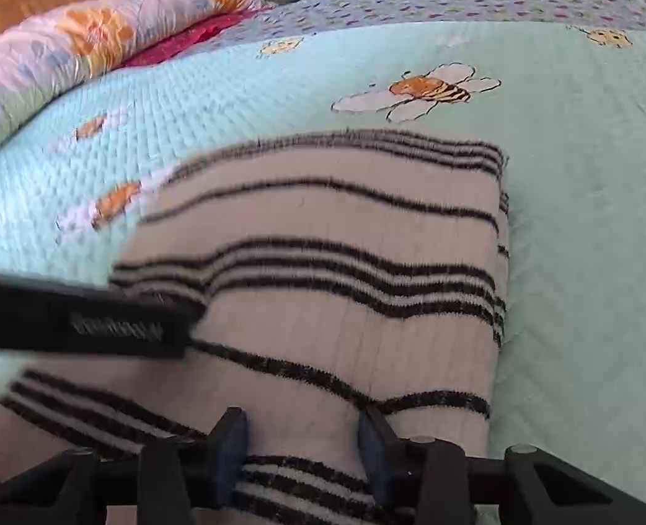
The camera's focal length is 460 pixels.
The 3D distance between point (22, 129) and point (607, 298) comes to 1.097 m.
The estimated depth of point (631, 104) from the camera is 0.355 m.
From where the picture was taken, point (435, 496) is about 0.070 m away.
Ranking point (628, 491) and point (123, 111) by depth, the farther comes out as point (123, 111).
